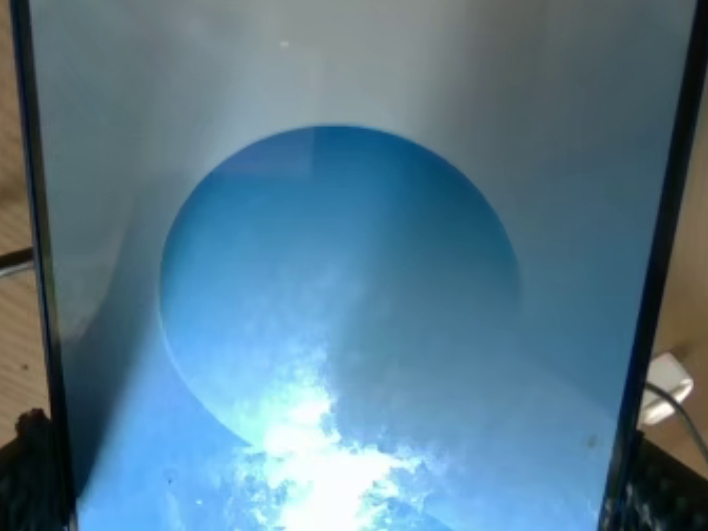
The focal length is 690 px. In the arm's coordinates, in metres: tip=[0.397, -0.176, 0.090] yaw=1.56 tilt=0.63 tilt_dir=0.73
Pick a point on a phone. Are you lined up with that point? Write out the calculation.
Phone: at (361, 53)
Spot straight below the gripper: (329, 479)
Error right in the image ≈ 0.013 m
Error up in the image ≈ 0.052 m
Image right, in the arm's axes = (cos(yaw), sin(yaw)) = (cos(1.56), sin(1.56)) = (0.011, 1.000)
Image up, in the arm's axes = (-sin(yaw), cos(yaw)) = (-1.000, 0.011)
Move = error right * image right + error up * image up = 0.013 * (0.011, 1.000) + 0.052 * (-1.000, 0.011) = (-0.052, 0.014) m
Goal = tip + move = (0.397, -0.176) + (-0.052, 0.014) = (0.345, -0.162) m
Distance to move = sqrt((-0.052)^2 + 0.014^2) = 0.054 m
Lined up (within 0.02 m)? 0.054 >= 0.02, so no
